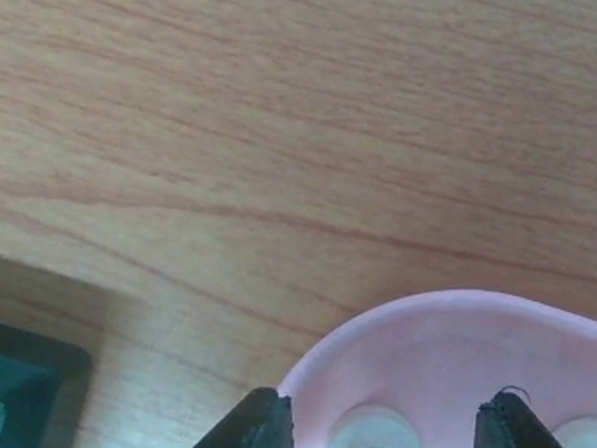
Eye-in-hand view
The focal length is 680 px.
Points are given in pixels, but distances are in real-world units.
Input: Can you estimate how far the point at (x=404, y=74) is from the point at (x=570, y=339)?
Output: 2.1 inches
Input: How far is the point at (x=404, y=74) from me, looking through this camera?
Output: 4.6 inches
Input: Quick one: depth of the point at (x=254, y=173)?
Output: 4.8 inches
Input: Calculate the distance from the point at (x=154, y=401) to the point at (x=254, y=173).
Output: 1.7 inches
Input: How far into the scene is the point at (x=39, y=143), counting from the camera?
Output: 4.9 inches
